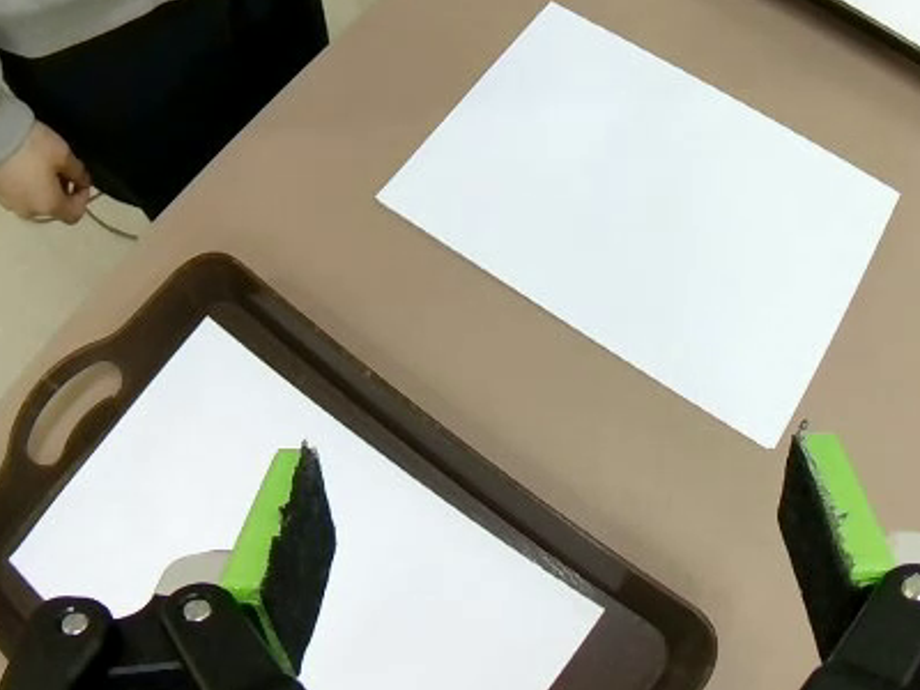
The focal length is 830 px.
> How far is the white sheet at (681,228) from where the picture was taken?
54.4 centimetres
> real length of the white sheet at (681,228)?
30.0 centimetres
